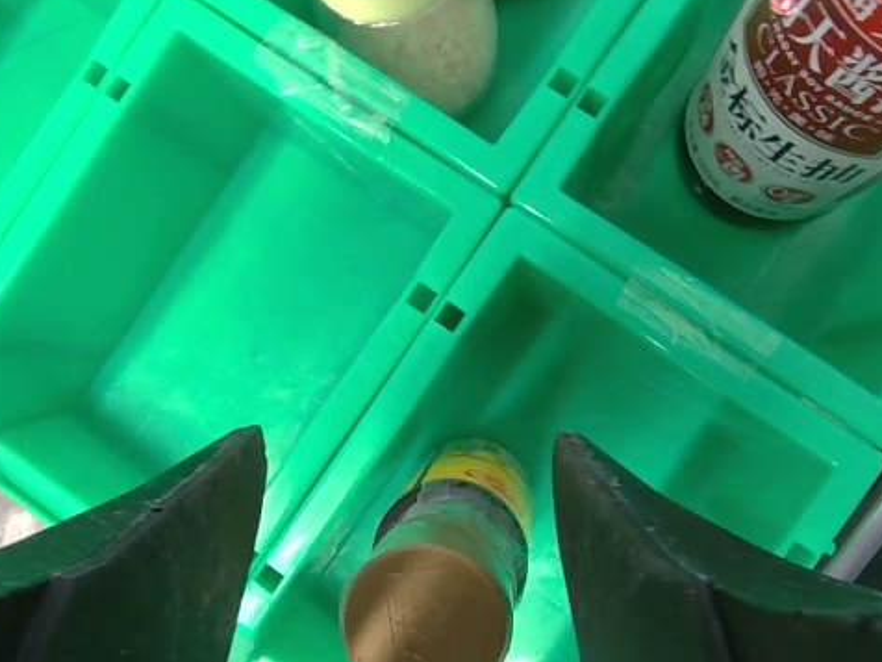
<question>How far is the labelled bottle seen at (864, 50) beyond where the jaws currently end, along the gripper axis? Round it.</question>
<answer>5 centimeters</answer>
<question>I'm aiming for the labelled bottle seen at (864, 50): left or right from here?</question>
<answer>right</answer>
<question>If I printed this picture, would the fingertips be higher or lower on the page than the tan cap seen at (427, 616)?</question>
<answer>higher</answer>
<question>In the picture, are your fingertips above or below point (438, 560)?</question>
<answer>above</answer>
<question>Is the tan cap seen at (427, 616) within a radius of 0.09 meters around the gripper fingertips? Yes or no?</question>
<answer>yes</answer>
